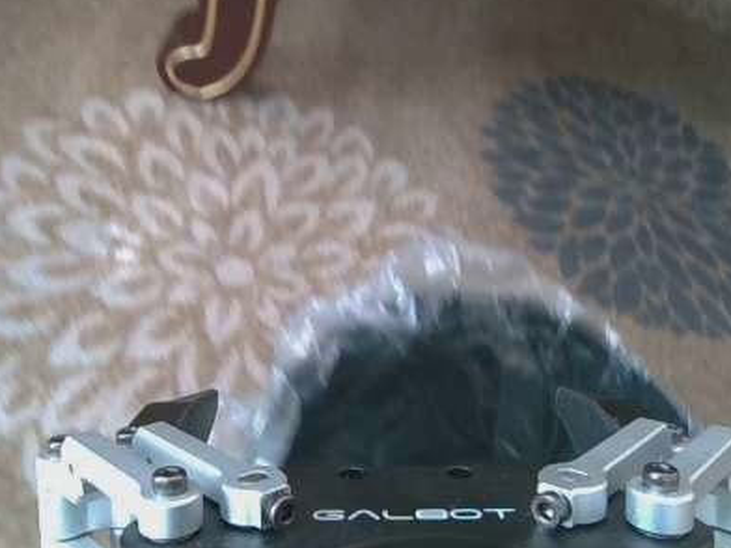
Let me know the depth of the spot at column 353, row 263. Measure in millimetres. That's 650 millimetres.
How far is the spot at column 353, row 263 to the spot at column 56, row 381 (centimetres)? Approximately 26.0 centimetres.
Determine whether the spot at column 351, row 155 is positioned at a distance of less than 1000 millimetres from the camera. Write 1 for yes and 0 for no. 1
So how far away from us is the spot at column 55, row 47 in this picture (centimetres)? The spot at column 55, row 47 sits about 68.3 centimetres away.
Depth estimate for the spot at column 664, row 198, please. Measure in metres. 0.841 metres.
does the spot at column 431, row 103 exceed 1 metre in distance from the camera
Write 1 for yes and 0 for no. 0
